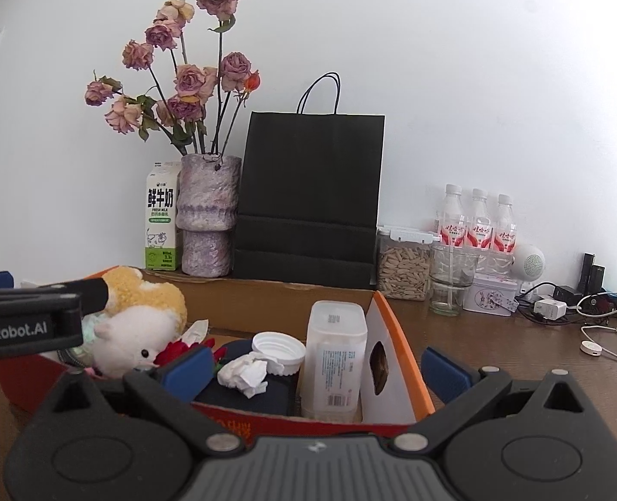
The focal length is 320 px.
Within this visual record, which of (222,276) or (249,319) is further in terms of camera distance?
(222,276)

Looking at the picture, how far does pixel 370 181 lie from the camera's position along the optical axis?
52.4 cm

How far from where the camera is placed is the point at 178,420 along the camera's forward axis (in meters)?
0.06

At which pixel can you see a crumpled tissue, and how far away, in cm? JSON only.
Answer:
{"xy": [245, 372], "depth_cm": 17.5}

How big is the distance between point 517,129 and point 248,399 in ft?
2.40

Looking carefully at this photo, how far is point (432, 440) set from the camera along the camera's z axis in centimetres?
5.3

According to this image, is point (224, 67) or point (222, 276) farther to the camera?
point (222, 276)

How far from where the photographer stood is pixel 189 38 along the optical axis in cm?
64.4

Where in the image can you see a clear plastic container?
(335, 358)

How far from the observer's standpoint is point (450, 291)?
485 mm

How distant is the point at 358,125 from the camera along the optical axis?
1.713 ft

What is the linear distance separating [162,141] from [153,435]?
30.77 inches

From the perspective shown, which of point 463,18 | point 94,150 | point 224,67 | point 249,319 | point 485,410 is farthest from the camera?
point 94,150

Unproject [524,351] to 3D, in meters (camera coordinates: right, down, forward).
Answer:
(0.294, 0.133, 0.349)

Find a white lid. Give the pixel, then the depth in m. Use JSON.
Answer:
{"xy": [279, 347], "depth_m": 0.225}

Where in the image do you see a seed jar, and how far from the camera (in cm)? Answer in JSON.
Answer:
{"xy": [403, 263], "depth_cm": 54.5}

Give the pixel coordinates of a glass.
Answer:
(451, 280)

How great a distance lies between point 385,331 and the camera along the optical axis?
26.0 centimetres

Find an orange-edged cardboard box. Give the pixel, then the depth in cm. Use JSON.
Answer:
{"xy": [398, 340], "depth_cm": 22.2}

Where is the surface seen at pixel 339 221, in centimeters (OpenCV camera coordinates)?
(5.3, -5.1, 54.7)

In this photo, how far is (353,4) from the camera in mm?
579

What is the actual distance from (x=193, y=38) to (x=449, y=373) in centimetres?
86.8

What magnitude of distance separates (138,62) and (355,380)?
0.65m
